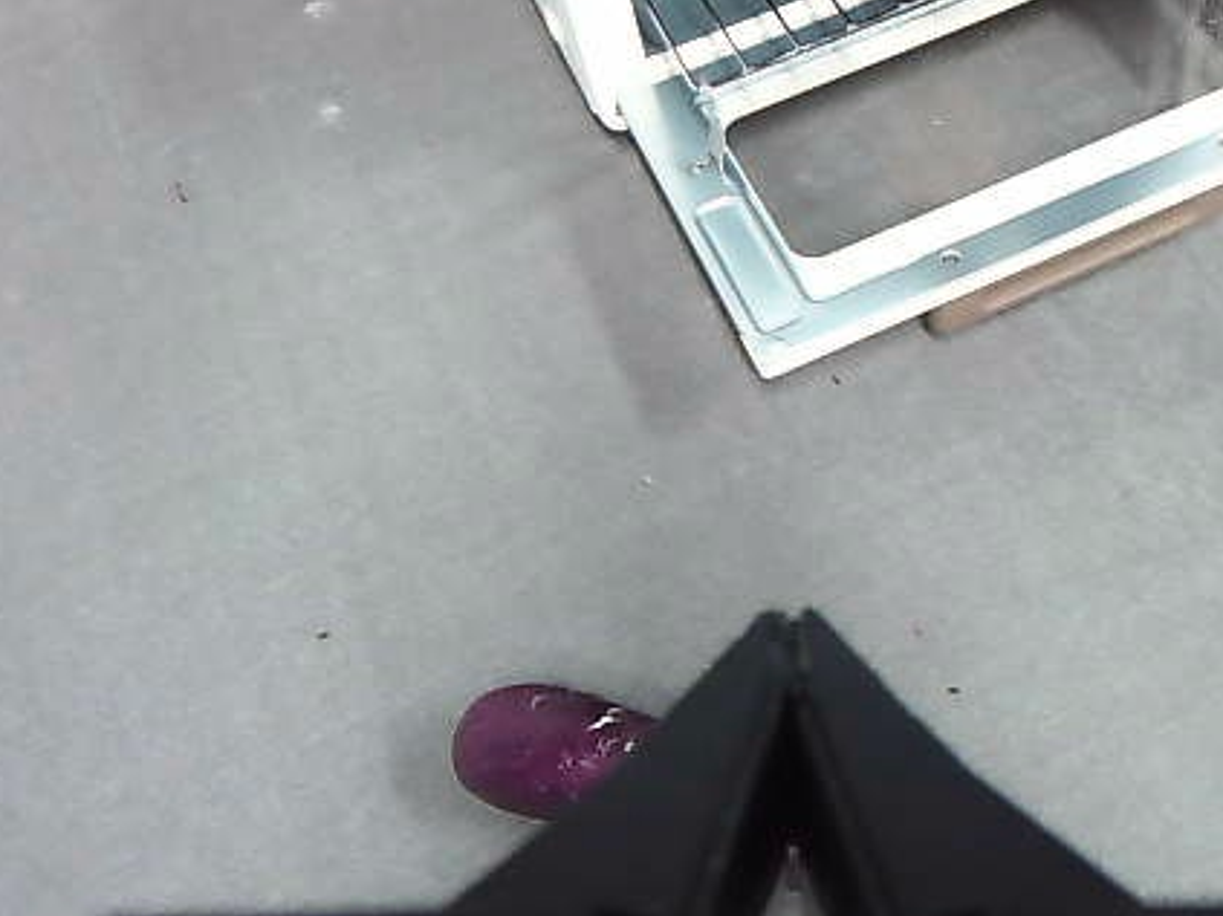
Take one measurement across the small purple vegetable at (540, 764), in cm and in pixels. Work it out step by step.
Real span ≈ 4.3 cm
Edge pixels: (523, 818), (566, 690)
Span in the image = √((566 - 523)² + (818 - 690)²) = 135 px
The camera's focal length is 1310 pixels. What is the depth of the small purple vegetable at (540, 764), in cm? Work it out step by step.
Distance from the camera = focal length × real span / span in the image = 1310 × 4.3 / 135 = 41.7 cm
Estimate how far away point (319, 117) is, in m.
0.631
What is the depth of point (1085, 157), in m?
0.521
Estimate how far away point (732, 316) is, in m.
0.522
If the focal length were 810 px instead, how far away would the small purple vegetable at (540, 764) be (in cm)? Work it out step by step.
Distance from the camera = focal length × real span / span in the image = 810 × 4.3 / 135 = 25.8 cm
